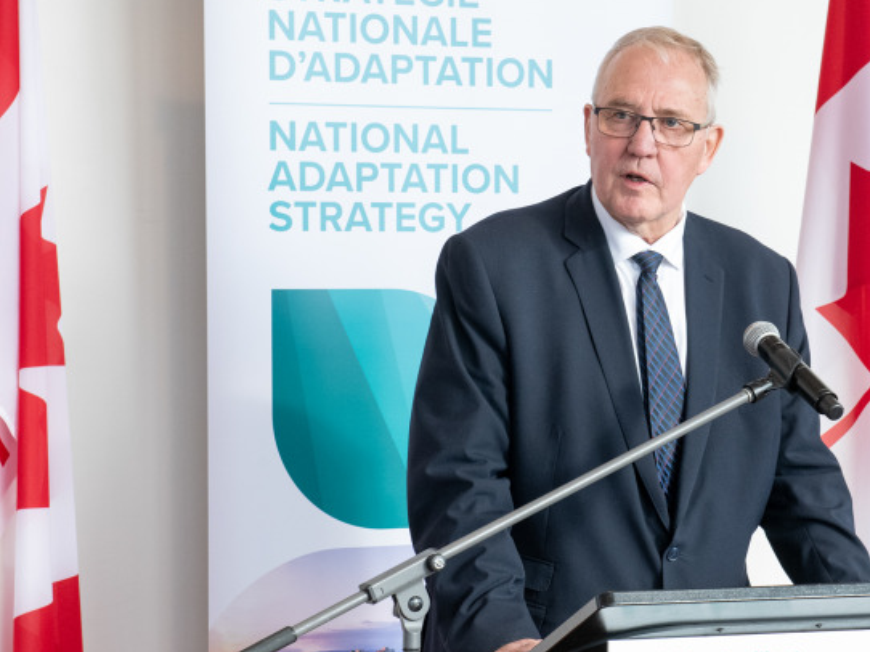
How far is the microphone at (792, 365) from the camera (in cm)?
183.8
